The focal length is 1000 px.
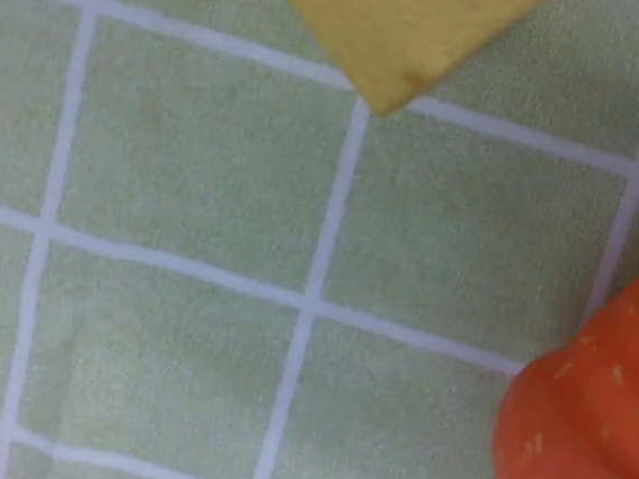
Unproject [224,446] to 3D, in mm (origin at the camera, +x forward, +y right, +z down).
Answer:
(182, -17, 37)

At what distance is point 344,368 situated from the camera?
0.176 meters

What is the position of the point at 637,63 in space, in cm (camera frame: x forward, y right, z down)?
(15.8, 5.1, -2.8)

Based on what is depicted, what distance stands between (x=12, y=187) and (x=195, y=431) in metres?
0.053

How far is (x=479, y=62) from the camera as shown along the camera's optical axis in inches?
6.40

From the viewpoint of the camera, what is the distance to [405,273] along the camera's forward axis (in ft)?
0.560

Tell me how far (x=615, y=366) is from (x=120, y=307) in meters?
0.094

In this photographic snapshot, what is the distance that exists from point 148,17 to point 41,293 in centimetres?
5.2

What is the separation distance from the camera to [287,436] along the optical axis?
0.589 ft

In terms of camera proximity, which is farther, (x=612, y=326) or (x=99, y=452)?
(x=99, y=452)

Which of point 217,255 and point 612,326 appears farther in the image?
point 217,255

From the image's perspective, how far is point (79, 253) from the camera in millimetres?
181

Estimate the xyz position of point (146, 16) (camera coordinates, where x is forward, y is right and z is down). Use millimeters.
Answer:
(172, -28, -37)

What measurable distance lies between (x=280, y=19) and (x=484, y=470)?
0.085 metres

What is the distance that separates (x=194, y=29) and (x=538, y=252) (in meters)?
0.068

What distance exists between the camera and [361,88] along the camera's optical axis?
0.132 metres

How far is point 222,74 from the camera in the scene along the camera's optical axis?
0.171 m

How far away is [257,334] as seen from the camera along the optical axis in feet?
0.582

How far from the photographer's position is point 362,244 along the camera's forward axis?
17.1cm

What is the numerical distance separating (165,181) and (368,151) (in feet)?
0.116

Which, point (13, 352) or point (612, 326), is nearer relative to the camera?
point (612, 326)
